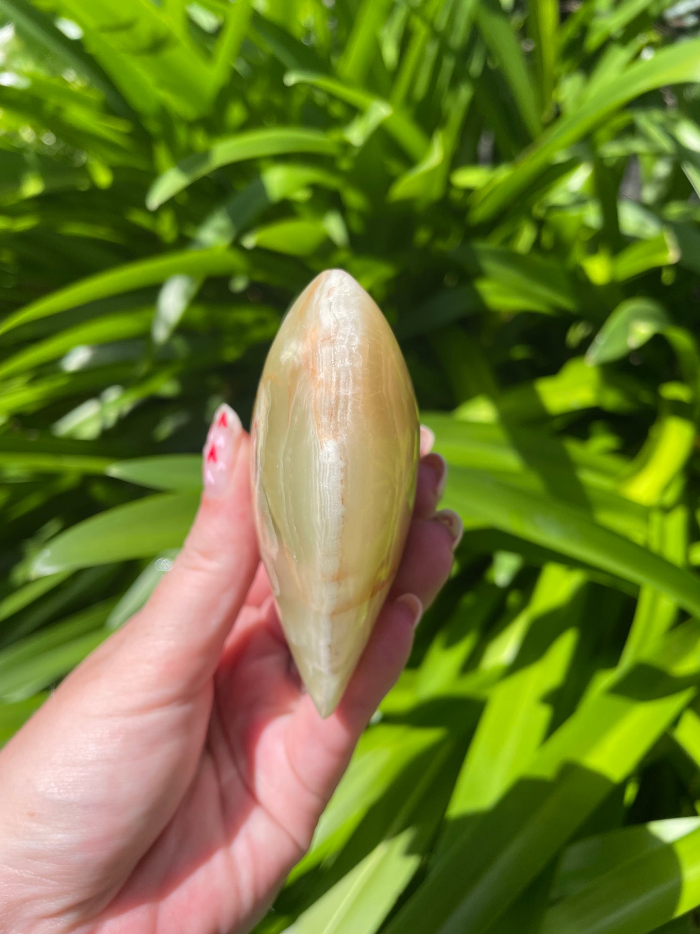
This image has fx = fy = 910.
> At what distance from the camera does the green leaf at (237, 155) appear?
A. 54.7 centimetres B. 88.4 centimetres
A.
